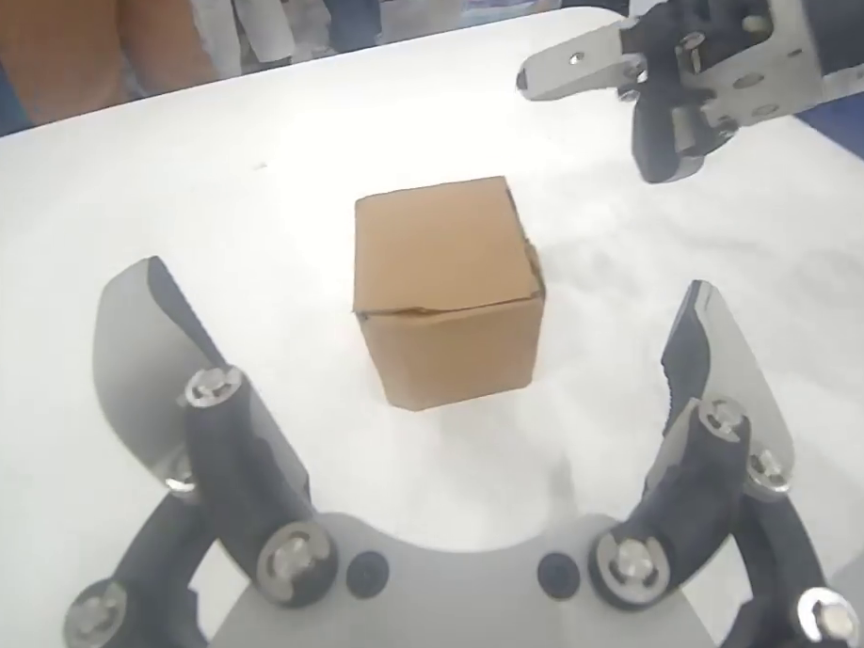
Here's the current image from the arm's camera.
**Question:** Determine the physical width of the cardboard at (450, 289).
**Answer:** About 8.1 cm

